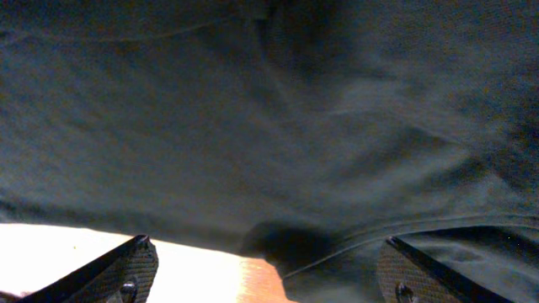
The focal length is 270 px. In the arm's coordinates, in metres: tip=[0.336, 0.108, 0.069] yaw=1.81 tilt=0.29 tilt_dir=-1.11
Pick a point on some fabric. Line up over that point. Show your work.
Fabric: pixel (283, 130)
Going straight down, the gripper lands at: (305, 148)
Gap right in the image ≈ -0.014 m
Gap up in the image ≈ 0.010 m
Image right, in the arm's axes = (cos(yaw), sin(yaw)) = (cos(1.81), sin(1.81)) = (-0.237, 0.972)
Image up, in the arm's axes = (-sin(yaw), cos(yaw)) = (-0.972, -0.237)
Move = gap right × image right + gap up × image up = -0.014 × (-0.237, 0.972) + 0.010 × (-0.972, -0.237) = (-0.006, -0.016) m
Target = tip + move = (0.336, 0.108) + (-0.006, -0.016) = (0.330, 0.092) m
Length of the move = √((-0.006)² + (-0.016)²) = 0.017 m
Lined up to begin with (within 0.02 m)? 0.017 < 0.02, so yes
